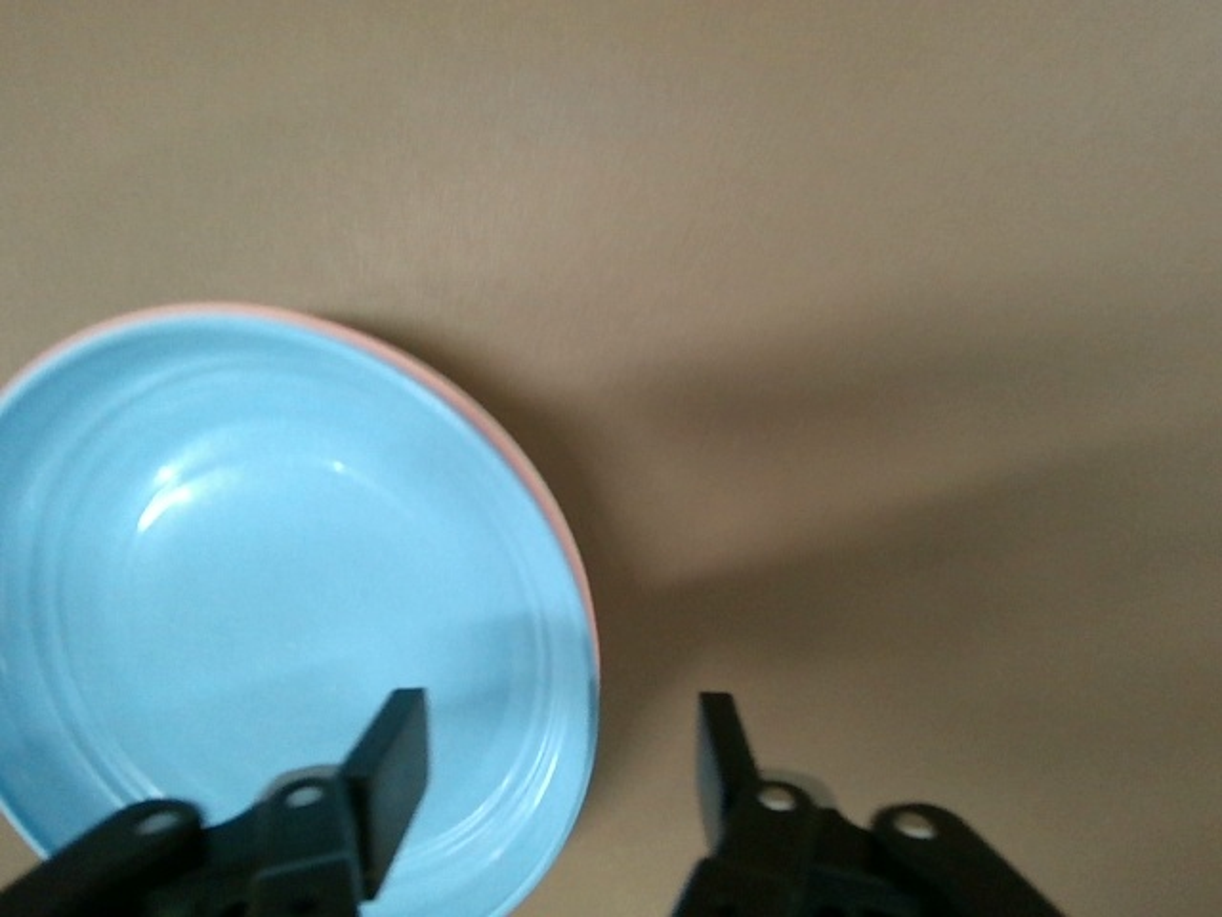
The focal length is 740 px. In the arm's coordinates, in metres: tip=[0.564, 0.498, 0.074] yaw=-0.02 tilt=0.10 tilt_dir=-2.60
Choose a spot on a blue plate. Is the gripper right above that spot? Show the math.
Blue plate: pixel (270, 526)
Where the gripper would land: (588, 649)
Gap right in the image ~ -0.102 m
Gap up in the image ~ 0.030 m
Image right, in the arm's axes = (cos(yaw), sin(yaw)) = (cos(-0.02), sin(-0.02)) = (1.000, -0.020)
Image up, in the arm's axes = (-sin(yaw), cos(yaw)) = (0.020, 1.000)
Move = gap right * image right + gap up * image up = -0.102 * (1.000, -0.020) + 0.030 * (0.020, 1.000) = (-0.101, 0.032) m
Goal = tip + move = (0.564, 0.498) + (-0.101, 0.032) = (0.463, 0.530) m
Distance to move = sqrt((-0.101)**2 + 0.032**2) = 0.106 m
Lined up (within 0.02 m)? 0.106 >= 0.02, so no
